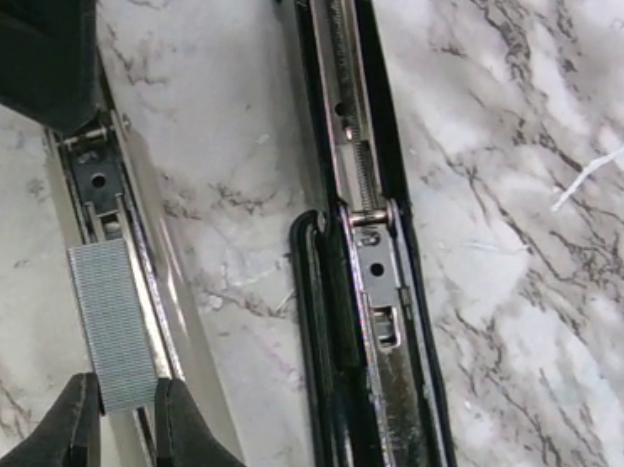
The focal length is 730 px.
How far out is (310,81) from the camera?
219 mm

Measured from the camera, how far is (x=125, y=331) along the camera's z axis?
0.14 m

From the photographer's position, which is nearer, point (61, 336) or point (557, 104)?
point (61, 336)

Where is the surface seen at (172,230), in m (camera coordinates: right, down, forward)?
(-0.044, -0.001, 0.229)

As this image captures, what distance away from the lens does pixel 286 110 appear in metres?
0.24

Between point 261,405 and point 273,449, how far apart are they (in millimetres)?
13

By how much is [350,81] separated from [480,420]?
107 millimetres

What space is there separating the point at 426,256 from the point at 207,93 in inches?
3.41

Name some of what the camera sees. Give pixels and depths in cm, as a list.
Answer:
- staple strip [113, 321]: 14.4 cm
- bench [587, 397]: 23.3 cm
- black stapler [360, 254]: 20.7 cm

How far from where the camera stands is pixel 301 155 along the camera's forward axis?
0.24 meters

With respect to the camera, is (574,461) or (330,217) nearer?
(330,217)

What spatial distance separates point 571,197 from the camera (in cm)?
24.7

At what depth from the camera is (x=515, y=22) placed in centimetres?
25.9

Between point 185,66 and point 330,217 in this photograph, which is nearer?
point 330,217

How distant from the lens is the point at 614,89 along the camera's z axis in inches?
10.12

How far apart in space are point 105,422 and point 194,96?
109mm

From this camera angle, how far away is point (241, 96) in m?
0.24

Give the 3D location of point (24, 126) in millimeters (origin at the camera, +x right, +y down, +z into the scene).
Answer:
(-94, -36, 231)
